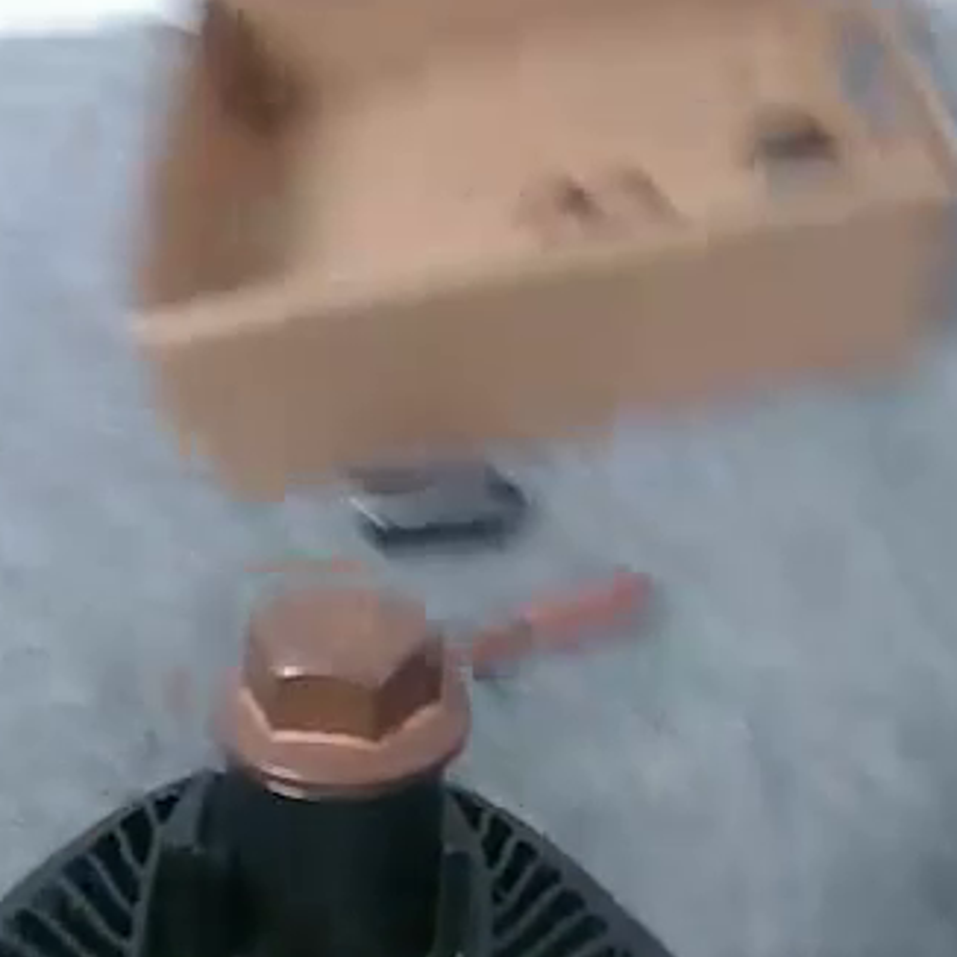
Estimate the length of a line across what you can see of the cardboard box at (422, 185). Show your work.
Physical size ≈ 19.9 cm
Edge pixels: (145, 244), (929, 79)
Size in the image = sqrt((929 - 145)^2 + (244 - 79)^2) = 801 px
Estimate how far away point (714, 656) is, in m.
0.305
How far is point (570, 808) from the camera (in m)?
0.291
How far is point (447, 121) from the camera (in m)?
0.444
